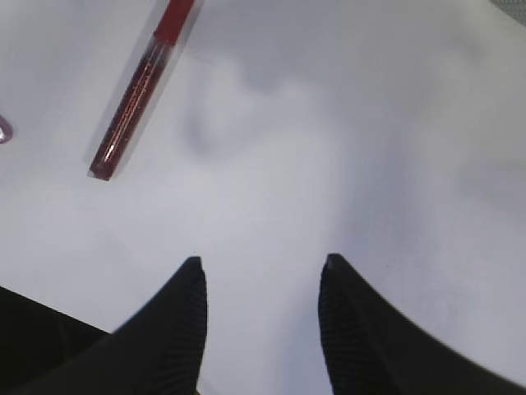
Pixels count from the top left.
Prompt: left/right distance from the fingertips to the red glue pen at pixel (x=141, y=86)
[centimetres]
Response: left by 7 cm

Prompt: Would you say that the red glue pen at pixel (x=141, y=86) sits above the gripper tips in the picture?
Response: yes

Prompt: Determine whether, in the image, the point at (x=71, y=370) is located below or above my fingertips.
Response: below

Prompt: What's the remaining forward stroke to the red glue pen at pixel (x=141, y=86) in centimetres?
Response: 15 cm

